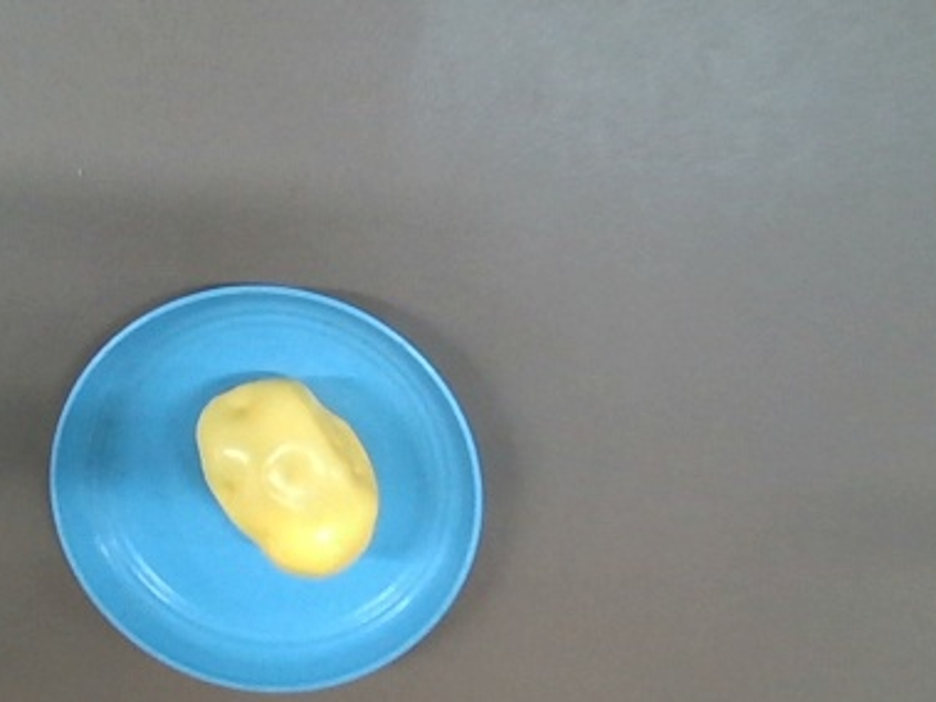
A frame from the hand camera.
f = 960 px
Operator: How wide does the potato measure?
(a) 120 millimeters
(b) 34 millimeters
(c) 64 millimeters
(d) 225 millimeters
Robot: (c)
Operator: Roughly how long would you say the potato is?
(a) 93 millimeters
(b) 53 millimeters
(c) 163 millimeters
Robot: (a)
Operator: How much distance separates the camera from the potato?
(a) 402 millimeters
(b) 224 millimeters
(c) 721 millimeters
Robot: (a)
